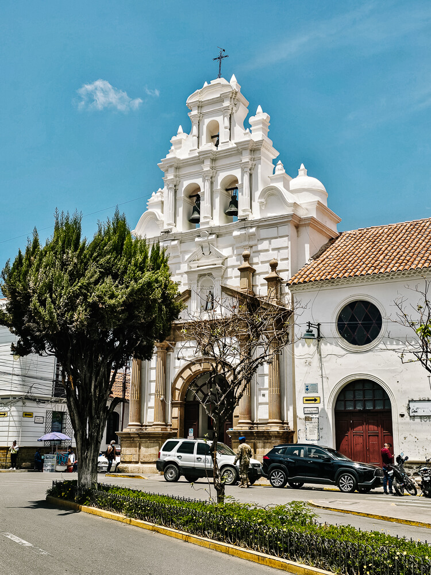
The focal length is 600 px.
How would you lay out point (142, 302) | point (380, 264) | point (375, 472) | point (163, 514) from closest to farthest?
1. point (163, 514)
2. point (142, 302)
3. point (375, 472)
4. point (380, 264)

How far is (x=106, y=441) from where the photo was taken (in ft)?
148

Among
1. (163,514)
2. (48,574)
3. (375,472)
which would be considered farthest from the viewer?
(375,472)

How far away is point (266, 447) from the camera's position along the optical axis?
23797 mm

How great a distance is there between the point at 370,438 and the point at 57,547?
15.8m

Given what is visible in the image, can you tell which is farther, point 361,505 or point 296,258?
point 296,258

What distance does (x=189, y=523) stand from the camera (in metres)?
10.3

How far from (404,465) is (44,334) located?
13.4 meters

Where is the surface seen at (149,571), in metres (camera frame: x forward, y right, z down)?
(7.79, -0.85, 3.66)

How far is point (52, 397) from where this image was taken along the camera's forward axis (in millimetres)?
35750

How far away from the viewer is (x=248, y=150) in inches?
1109

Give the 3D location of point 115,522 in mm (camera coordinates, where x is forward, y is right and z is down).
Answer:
(11547, -1915, 4493)

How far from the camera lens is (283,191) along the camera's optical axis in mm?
26578

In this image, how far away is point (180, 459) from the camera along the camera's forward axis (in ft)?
71.9

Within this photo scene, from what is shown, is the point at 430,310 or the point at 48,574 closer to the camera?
the point at 48,574

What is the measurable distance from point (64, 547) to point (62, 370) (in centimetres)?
653

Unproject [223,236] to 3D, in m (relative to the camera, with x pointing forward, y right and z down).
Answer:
(28.02, 0.39, -2.36)

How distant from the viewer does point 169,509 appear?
10852 mm

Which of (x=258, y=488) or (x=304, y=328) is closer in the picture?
(x=258, y=488)

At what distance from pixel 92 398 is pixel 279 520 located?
6818mm

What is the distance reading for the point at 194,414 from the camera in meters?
27.5

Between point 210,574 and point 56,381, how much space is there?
2973 centimetres

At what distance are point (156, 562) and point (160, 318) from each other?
24.7 ft
